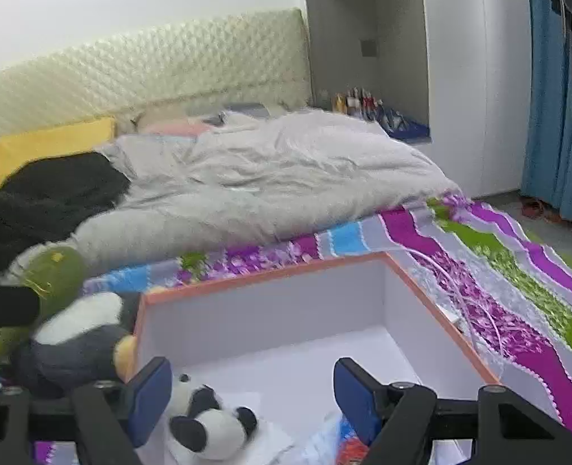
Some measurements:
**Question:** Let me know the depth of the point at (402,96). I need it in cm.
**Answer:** The point at (402,96) is at a depth of 202.7 cm.

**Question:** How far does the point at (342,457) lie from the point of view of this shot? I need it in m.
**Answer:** The point at (342,457) is at a depth of 0.342 m.

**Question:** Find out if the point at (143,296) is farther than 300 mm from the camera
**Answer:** Yep

